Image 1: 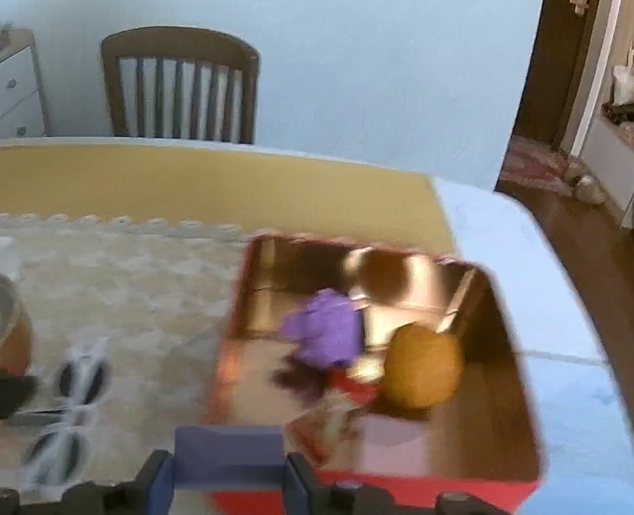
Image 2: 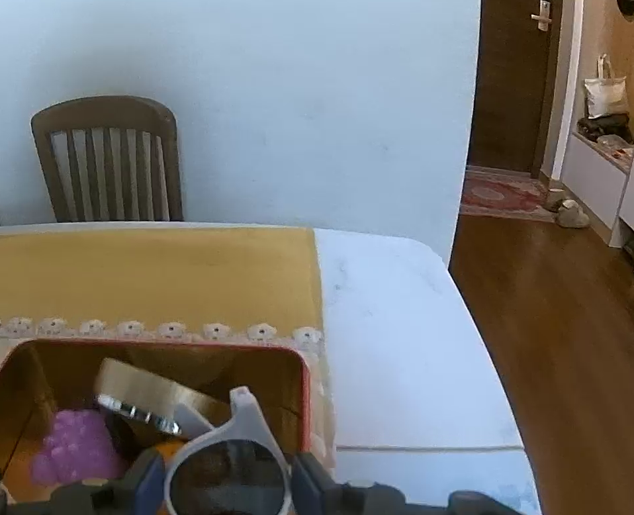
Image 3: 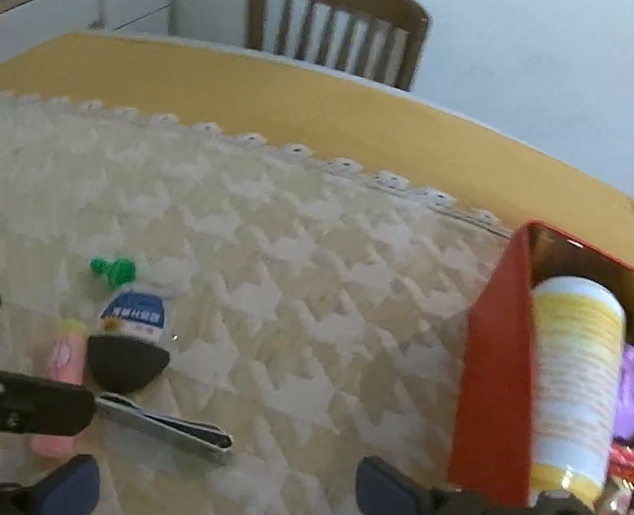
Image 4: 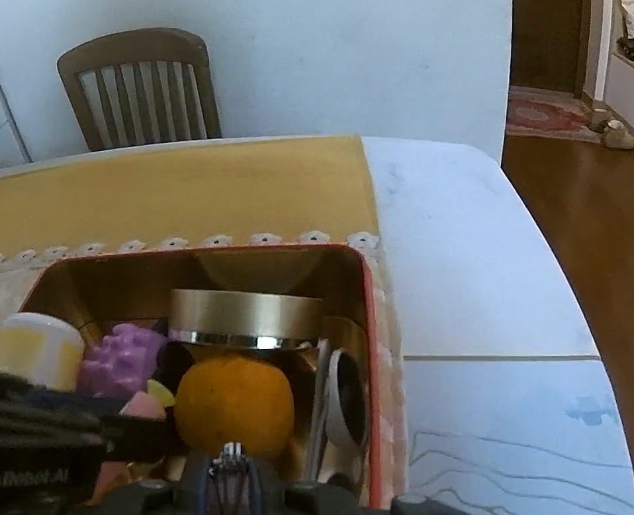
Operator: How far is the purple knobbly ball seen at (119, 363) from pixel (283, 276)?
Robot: 9.8 cm
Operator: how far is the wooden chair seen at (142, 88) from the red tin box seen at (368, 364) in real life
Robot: 109.0 cm
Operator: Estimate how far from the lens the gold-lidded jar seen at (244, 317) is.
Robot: 20.9 cm
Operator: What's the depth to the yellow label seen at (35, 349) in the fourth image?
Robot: 18.7 cm
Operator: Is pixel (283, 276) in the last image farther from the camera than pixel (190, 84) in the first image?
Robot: No
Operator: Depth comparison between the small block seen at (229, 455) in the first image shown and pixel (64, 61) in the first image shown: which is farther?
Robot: Pixel (64, 61) in the first image shown
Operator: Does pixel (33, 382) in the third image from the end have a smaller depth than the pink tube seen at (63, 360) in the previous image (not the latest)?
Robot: No
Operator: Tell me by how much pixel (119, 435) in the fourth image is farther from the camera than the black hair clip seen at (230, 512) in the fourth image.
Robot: 3.2 cm
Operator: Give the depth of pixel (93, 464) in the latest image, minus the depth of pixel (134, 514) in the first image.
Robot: 3.3 cm
